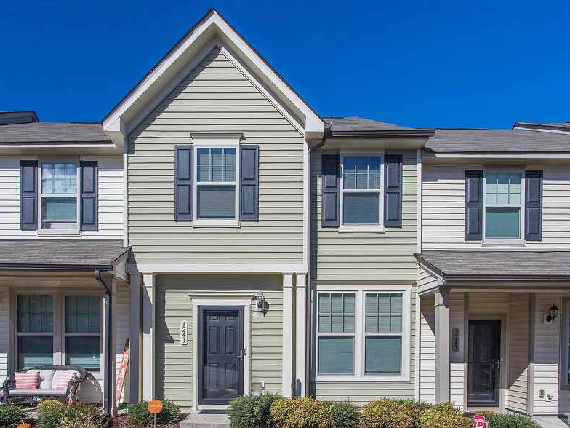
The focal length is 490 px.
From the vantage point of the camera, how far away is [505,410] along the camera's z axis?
9.62 m

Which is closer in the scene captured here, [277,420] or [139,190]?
[277,420]

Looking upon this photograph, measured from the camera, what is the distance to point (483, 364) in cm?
982

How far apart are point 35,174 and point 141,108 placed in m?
2.58

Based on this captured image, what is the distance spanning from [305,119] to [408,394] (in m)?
5.54

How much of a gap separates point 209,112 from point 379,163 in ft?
11.2

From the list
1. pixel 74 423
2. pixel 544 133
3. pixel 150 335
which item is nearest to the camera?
pixel 74 423

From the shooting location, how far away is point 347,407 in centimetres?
809

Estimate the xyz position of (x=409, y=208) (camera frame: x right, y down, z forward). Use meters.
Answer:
(2.43, -0.11, 9.49)

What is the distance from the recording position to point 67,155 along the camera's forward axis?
32.1 ft

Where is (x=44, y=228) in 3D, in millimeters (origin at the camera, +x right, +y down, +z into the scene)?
(-4752, 280, 9774)

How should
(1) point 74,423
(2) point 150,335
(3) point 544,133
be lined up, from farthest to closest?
(3) point 544,133
(2) point 150,335
(1) point 74,423

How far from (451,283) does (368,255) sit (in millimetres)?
1817

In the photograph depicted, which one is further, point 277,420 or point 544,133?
point 544,133

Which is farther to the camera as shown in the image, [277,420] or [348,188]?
[348,188]

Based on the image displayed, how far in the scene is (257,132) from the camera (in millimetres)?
9302

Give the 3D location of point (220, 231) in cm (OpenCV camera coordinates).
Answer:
(-121, 32, 920)

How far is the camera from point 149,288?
916 cm

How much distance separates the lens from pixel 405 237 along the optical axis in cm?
945

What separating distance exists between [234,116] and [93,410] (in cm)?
559

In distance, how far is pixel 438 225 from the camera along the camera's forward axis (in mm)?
9634

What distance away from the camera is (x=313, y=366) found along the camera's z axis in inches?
367

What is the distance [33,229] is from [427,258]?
7.66m
